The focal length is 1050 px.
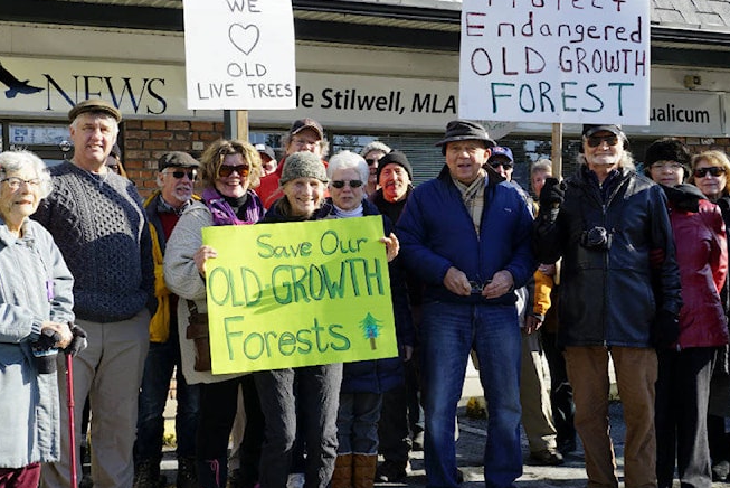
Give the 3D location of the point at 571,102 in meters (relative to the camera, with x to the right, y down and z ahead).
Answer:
(1.19, -0.81, 6.06)

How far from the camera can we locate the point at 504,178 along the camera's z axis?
555cm

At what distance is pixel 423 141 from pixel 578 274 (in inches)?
189

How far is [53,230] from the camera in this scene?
4.68m

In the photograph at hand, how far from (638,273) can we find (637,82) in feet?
4.90

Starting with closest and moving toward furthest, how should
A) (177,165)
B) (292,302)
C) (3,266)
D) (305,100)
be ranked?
(3,266), (292,302), (177,165), (305,100)

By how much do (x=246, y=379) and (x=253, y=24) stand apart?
7.65 ft

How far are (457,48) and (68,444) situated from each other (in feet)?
19.5

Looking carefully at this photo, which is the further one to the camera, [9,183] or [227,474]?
[227,474]

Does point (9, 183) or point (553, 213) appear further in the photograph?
point (553, 213)

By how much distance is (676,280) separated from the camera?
17.2 feet

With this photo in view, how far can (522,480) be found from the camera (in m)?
6.09

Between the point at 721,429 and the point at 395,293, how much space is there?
2216 mm

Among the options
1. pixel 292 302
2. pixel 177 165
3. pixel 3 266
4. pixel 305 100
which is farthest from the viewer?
pixel 305 100

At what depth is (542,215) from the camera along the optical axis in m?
5.24

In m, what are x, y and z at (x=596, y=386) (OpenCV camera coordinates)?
(1.16, 0.71, 5.32)

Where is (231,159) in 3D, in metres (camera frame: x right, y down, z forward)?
(-0.63, -0.40, 4.96)

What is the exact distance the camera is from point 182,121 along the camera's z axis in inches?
345

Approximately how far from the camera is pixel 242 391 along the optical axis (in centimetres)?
552

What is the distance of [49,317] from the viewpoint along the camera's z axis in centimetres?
422

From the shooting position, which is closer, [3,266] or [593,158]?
[3,266]

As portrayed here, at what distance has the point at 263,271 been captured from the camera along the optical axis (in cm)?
481

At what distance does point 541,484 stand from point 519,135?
16.4 ft
